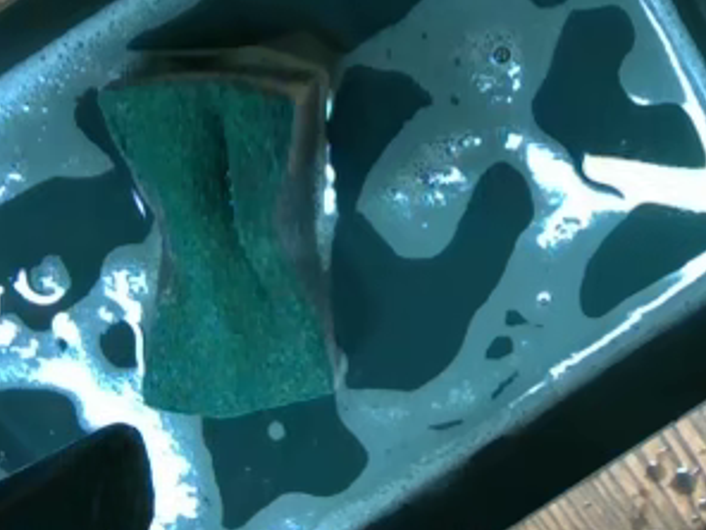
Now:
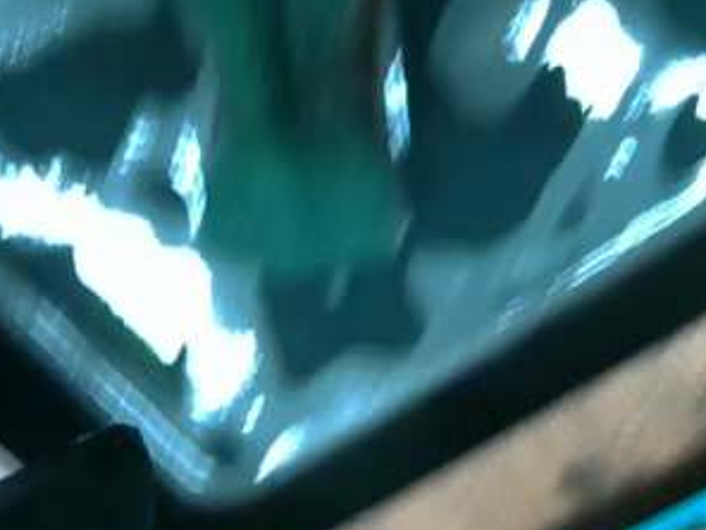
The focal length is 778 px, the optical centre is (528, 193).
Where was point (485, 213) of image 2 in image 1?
[419, 351]
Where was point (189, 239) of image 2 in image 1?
[131, 385]
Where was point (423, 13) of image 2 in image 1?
[357, 169]
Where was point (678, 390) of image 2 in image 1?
[612, 513]
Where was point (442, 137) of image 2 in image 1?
[378, 279]
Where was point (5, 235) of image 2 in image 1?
out of view
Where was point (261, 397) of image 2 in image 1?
out of view
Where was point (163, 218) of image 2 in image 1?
[106, 366]
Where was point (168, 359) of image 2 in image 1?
hidden
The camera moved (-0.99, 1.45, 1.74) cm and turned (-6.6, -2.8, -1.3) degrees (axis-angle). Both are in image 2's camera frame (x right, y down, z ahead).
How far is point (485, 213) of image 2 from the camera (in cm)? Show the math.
In image 1: (419, 351)
Lens distortion: small
Corrected for the turn = (419, 351) rotated by (6.6, 2.8, 1.3) degrees = (457, 257)
Shift in y = 257 - 213 = 44 px
Pixels from centre = 257 - 193 = 64 px
Depth = (focal length * move down - pixels from centre * move ahead) / shift = (778 * 1.45 - 64 * 1.74) / 44 = (1128.1 - 111.36) / 44 = 1016.74 / 44 = 23.1 cm
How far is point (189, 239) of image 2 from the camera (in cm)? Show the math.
In image 1: (131, 385)
Lens distortion: small
Corrected for the turn = (131, 385) rotated by (6.6, 2.8, 1.3) degrees = (182, 281)
Shift in y = 281 - 239 = 42 px
Pixels from centre = 281 - 193 = 88 px
Depth = (focal length * move down - pixels from centre * move ahead) / shift = (778 * 1.45 - 88 * 1.74) / 42 = (1128.1 - 153.12) / 42 = 974.98 / 42 = 23.2 cm
